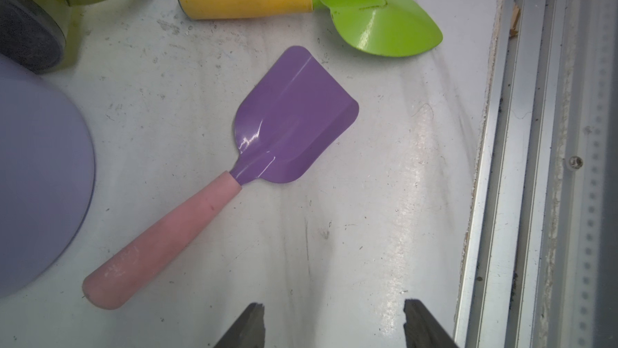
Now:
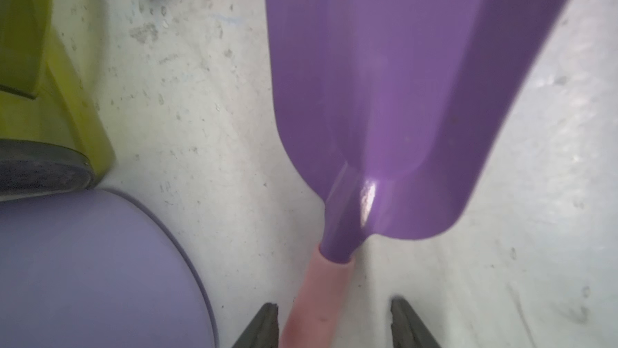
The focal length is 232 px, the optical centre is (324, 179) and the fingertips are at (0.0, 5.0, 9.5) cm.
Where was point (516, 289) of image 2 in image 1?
[307, 219]
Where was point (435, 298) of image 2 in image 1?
[273, 219]
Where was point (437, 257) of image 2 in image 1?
[280, 198]
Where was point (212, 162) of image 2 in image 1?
[171, 108]
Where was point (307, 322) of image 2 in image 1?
[203, 205]
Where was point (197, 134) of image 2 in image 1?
[171, 90]
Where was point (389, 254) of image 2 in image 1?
[258, 192]
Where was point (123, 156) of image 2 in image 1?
[87, 71]
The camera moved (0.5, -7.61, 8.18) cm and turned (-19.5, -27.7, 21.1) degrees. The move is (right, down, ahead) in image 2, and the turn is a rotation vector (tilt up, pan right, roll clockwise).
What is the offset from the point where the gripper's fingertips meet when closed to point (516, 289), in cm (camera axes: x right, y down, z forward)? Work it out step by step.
In image 1: (307, 219)
Lens distortion: small
Without the rotation = (307, 219) rotated by (19.5, 27.7, -21.1) degrees = (425, 121)
Parallax in y = 121 - 289 = -168 px
Pixels from centre = 121 - 179 = -58 px
Depth = (focal length × move down - pixels from centre × move ahead) / parallax = (232 × (-7.61) - (-58) × 8.18) / (-168) = (-1765.52 - (-474.44)) / (-168) = -1291.08 / (-168) = 7.7 cm
Right of the camera ≈ 6.4 cm
Down from the camera ≈ 3.4 cm
Offset = (right, down, depth) - fingertips = (6.4, 3.4, 7.7) - (0.0, 5.0, 9.5) = (6.4, -1.6, -1.8) cm
If I closed now, would that point be between the fingertips? no
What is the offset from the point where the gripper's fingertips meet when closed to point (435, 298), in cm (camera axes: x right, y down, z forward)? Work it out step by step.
In image 1: (273, 219)
Lens distortion: small
Without the rotation = (273, 219) rotated by (19.5, 27.7, -21.1) degrees = (389, 134)
Parallax in y = 134 - 298 = -164 px
Pixels from centre = 134 - 179 = -45 px
Depth = (focal length × move down - pixels from centre × move ahead) / parallax = (232 × (-7.61) - (-45) × 8.18) / (-164) = (-1765.52 - (-368.1)) / (-164) = -1397.42 / (-164) = 8.5 cm
Right of the camera ≈ 4.1 cm
Down from the camera ≈ 4.1 cm
Offset = (right, down, depth) - fingertips = (4.1, 4.1, 8.5) - (0.0, 5.0, 9.5) = (4.1, -0.9, -1.0) cm
If I closed now, would that point be between the fingertips? maybe
